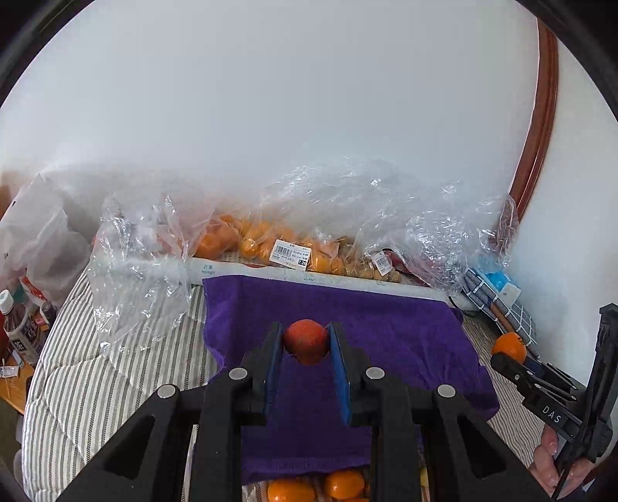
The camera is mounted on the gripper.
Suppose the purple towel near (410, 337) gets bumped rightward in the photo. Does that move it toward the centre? no
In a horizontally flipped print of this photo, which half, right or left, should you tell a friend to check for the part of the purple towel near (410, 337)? left
